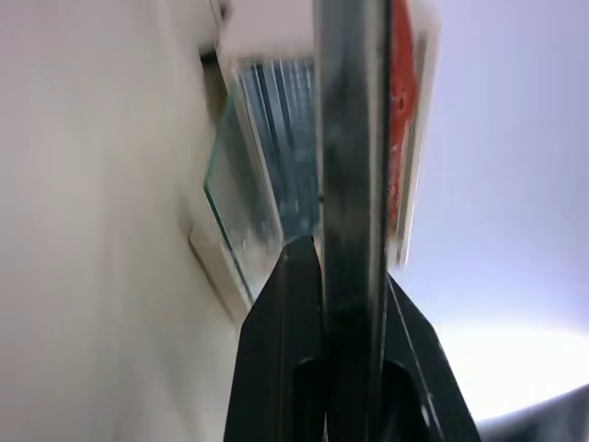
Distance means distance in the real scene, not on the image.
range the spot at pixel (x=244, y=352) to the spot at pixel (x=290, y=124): 29.7 cm
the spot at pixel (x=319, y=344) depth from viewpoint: 6.1 cm
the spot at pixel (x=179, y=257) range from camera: 21.2 cm
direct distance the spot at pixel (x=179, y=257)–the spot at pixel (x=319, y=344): 16.7 cm
